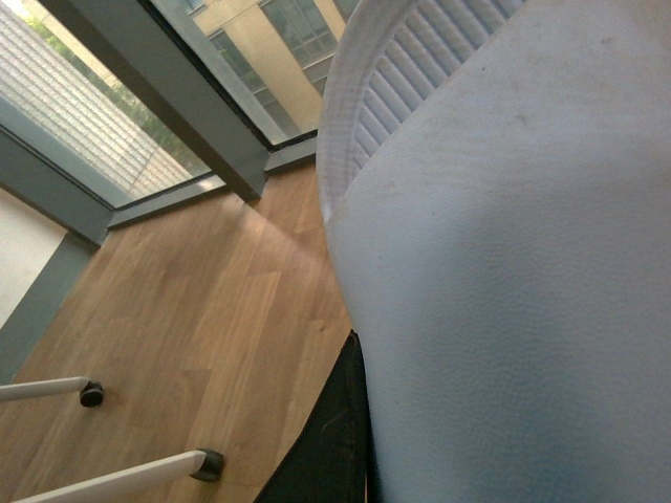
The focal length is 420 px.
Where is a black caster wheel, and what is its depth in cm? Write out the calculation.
Pixel: (211, 471)
Opposite edges: (204, 481), (213, 450)
Size in pixels = √((213 − 204)² + (481 − 450)²) = 32 px
Real size ≈ 5.5 cm
Depth = focal length × real size / size in pixels = 420 × 5.5 / 32 = 72.2 cm
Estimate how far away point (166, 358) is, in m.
1.045
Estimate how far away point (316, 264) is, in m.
0.939
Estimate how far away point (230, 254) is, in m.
1.152
